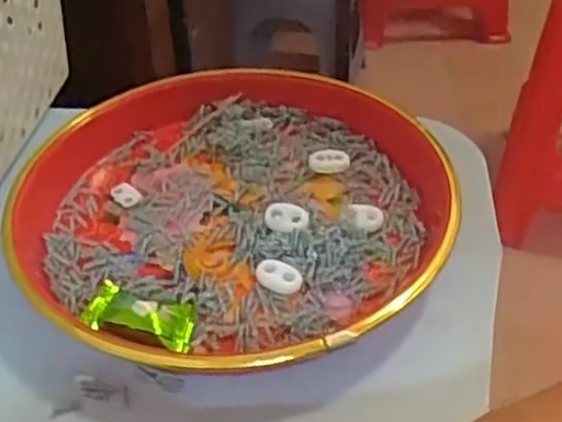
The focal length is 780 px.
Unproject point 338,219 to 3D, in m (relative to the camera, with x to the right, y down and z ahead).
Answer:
(0.029, 0.004, 0.399)

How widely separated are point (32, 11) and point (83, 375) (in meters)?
0.223

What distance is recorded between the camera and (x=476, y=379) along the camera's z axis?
33.7 cm

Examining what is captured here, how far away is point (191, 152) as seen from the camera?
0.455 metres

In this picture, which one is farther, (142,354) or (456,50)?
(456,50)

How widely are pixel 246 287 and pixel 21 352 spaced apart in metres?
0.107

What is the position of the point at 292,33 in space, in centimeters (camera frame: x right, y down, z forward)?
(3.4, -51.8, 227.7)

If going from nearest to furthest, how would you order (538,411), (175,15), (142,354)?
(538,411)
(142,354)
(175,15)

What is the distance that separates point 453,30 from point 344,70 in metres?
0.381

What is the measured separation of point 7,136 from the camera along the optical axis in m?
0.446

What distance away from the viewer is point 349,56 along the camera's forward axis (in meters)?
2.472

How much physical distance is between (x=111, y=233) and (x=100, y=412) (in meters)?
0.109

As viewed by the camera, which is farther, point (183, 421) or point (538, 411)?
point (183, 421)

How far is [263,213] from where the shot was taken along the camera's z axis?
1.315 ft

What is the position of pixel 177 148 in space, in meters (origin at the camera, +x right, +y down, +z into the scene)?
(-0.061, -0.036, 0.457)

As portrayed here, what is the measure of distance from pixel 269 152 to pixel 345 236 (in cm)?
9.0

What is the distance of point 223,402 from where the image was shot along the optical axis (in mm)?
329

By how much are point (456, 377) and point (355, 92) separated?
189mm

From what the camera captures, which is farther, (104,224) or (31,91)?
(31,91)

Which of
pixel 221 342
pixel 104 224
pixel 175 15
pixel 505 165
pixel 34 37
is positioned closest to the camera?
pixel 221 342

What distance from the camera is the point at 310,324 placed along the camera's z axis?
1.141ft

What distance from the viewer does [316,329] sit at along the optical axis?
0.346 m

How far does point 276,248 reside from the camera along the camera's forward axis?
38.0 centimetres
